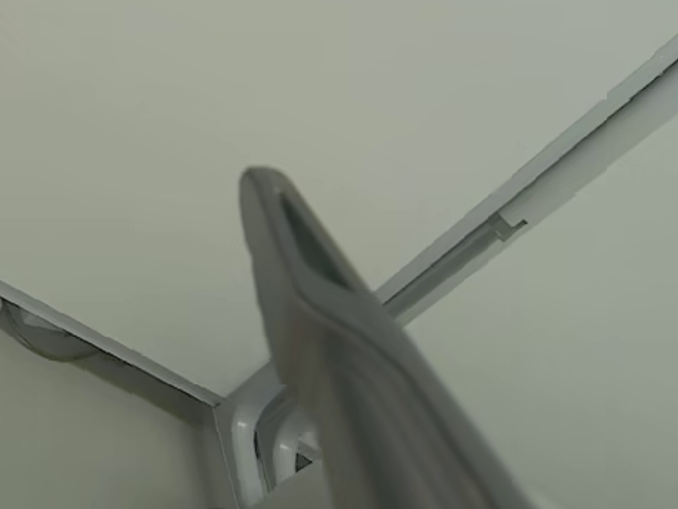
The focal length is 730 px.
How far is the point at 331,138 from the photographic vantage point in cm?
78.9

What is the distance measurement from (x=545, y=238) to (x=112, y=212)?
51.0 cm

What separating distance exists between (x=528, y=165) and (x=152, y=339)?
0.481 meters

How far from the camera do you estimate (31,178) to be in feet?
2.349

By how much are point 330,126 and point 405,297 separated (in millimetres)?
278

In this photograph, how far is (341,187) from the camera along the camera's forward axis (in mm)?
833

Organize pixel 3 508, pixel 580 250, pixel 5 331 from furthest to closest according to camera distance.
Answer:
pixel 580 250 → pixel 5 331 → pixel 3 508

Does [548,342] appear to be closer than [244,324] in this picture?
No

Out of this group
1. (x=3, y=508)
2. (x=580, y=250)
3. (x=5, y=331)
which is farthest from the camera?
(x=580, y=250)

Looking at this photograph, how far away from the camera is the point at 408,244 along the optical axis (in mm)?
909

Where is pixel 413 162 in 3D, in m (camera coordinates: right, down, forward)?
(0.079, -0.102, 0.837)

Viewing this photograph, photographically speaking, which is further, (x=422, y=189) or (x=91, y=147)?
(x=422, y=189)

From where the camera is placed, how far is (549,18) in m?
0.770

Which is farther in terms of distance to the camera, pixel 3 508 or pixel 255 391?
pixel 255 391

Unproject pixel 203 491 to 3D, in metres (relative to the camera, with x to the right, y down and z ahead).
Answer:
(-0.173, 0.304, 0.973)

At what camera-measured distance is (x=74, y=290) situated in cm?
82.3

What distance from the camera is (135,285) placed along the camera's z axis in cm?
84.4

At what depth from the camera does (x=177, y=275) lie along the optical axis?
0.849 meters

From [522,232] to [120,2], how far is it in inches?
21.44

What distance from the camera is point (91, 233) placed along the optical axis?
78.0 centimetres

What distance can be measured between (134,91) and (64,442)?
42.1 cm

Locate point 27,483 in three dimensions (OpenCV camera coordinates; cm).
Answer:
(-31.9, 24.4, 74.3)

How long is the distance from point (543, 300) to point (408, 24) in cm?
43.5
